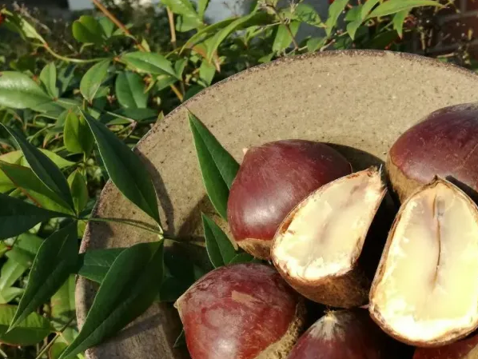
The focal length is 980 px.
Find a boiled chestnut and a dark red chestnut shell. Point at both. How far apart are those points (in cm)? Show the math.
Boiled chestnut: pixel (435, 268), depth ≈ 23.1 cm
Dark red chestnut shell: pixel (475, 164), depth ≈ 23.7 cm
Gap across the image ≈ 2.7 cm
Depth gap = 23.7 - 23.1 = 0.6 cm
Total distance = sqrt(gap across the image^2 + depth gap^2) = sqrt(2.7^2 + 0.6^2) = 2.8 cm
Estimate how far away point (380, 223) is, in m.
0.242
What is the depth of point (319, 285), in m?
0.233
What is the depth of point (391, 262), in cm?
23.2
